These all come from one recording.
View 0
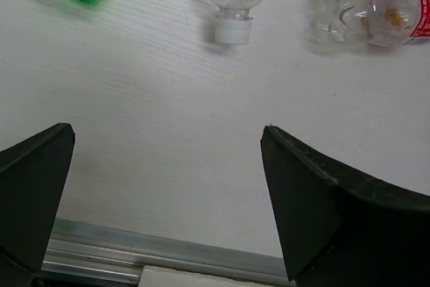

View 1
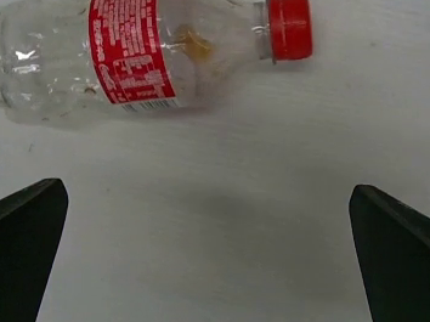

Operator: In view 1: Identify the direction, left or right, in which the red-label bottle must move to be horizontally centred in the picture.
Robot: Right
